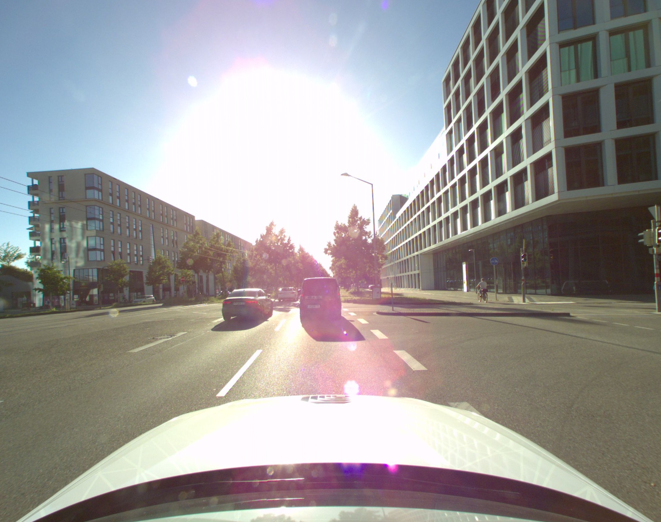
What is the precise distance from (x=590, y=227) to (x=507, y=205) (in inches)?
924

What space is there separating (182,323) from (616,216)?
3051cm

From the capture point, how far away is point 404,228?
2610 inches

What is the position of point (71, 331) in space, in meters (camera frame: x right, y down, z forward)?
(-9.84, 2.63, 10.92)

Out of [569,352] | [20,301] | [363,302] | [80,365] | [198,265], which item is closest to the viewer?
[80,365]

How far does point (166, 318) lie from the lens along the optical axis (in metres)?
15.0

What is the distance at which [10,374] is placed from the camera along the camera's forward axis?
17.4 ft

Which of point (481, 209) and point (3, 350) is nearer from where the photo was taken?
point (3, 350)

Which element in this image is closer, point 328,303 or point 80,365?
point 80,365

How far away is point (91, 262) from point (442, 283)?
2521 inches

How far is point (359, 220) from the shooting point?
135 ft

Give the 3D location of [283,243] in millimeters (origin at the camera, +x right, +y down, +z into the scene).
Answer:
(-6225, -2172, 39761)

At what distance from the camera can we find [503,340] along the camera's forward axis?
7.34 m

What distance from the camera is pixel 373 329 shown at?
9.40m

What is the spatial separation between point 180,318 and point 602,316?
1762cm

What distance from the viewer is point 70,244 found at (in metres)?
54.4

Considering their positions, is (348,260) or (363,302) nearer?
(363,302)

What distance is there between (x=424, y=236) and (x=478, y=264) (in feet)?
53.1

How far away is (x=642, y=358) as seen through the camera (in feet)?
18.5

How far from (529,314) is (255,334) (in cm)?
1040

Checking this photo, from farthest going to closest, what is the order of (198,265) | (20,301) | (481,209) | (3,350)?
(20,301), (198,265), (481,209), (3,350)

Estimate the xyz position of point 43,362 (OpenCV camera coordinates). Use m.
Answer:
(-6.27, 2.18, 6.22)

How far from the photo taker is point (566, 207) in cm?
2247
